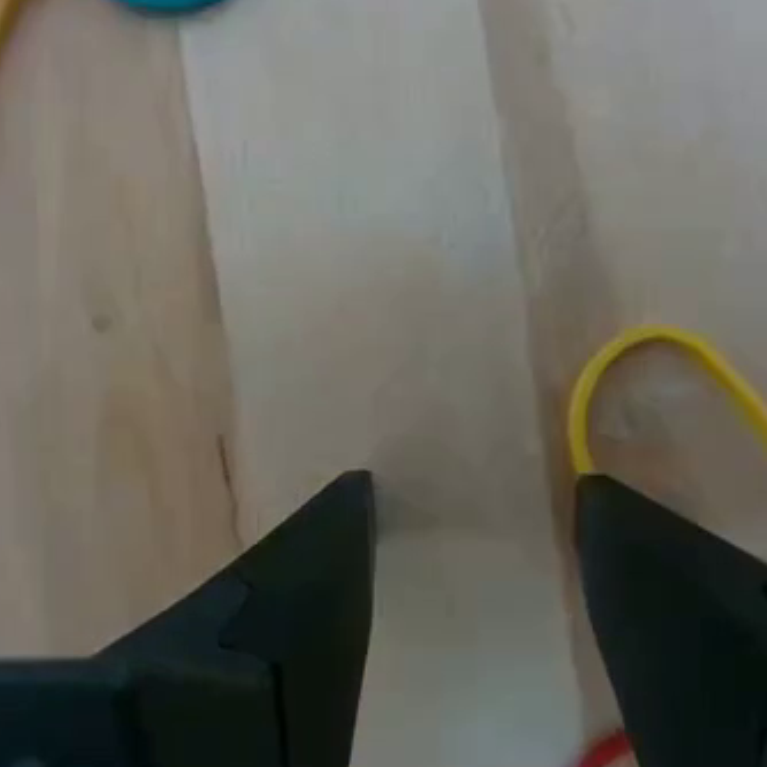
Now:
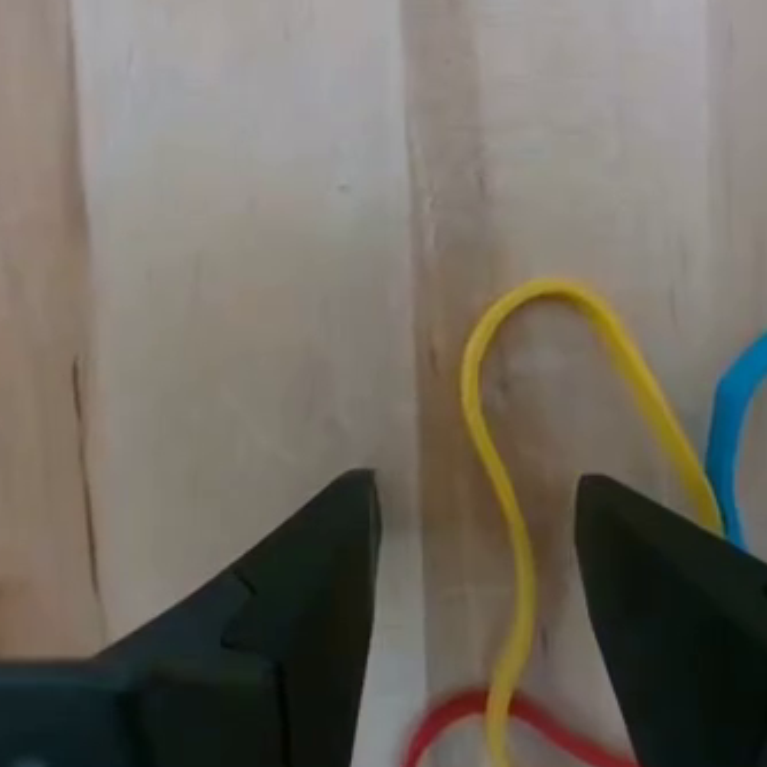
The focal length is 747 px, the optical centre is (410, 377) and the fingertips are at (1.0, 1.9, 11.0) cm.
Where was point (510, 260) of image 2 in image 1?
[623, 296]
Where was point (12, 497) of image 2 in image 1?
[174, 556]
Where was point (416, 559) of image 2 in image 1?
[559, 600]
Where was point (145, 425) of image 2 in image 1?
[289, 484]
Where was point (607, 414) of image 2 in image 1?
[725, 435]
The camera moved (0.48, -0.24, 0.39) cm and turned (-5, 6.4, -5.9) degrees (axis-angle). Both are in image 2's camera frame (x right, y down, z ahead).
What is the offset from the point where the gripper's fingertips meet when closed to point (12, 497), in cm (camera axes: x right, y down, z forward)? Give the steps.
Match in image 1: (174, 556)
Lens distortion: small
Corrected for the turn = (174, 556) rotated by (5, -6.4, 5.9) degrees = (69, 465)
Parallax in x = 69 − 12 = 57 px
Pixels from centre = 69 − 410 = -341 px
Depth = (focal length × move right − pixels from centre × move ahead) / parallax = (747 × 0.48 − (-341) × 0.39) / 57 = (358.56 − (-132.99)) / 57 = 491.55 / 57 = 8.6 cm
Right of the camera = (x − centre x) × depth / focal length = (12 − 410) × 8.6 / 747 = -4.6 cm
Down from the camera = (y − centre y) × depth / focal length = (497 − 377) × 8.6 / 747 = 1.4 cm
From the fingertips = (right, down, depth) − fingertips = (-4.6, 1.4, 8.6) − (1.0, 1.9, 11.0) = (-5.6, -0.5, -2.4) cm
If I closed now, would that point be between the fingertips? no
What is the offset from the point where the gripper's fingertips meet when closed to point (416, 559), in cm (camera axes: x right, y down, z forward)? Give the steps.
Match in image 1: (559, 600)
Lens distortion: small
Corrected for the turn = (559, 600) rotated by (5, -6.4, 5.9) degrees = (452, 537)
Parallax in x = 452 − 416 = 36 px
Pixels from centre = 452 − 410 = 42 px
Depth = (focal length × move right − pixels from centre × move ahead) / parallax = (747 × 0.48 − 42 × 0.39) / 36 = (358.56 − 16.38) / 36 = 342.18 / 36 = 9.5 cm
Right of the camera = (x − centre x) × depth / focal length = (416 − 410) × 9.5 / 747 = 0.1 cm
Down from the camera = (y − centre y) × depth / focal length = (559 − 377) × 9.5 / 747 = 2.3 cm
From the fingertips = (right, down, depth) − fingertips = (0.1, 2.3, 9.5) − (1.0, 1.9, 11.0) = (-0.9, 0.4, -1.5) cm
If I closed now, would that point be between the fingertips? yes
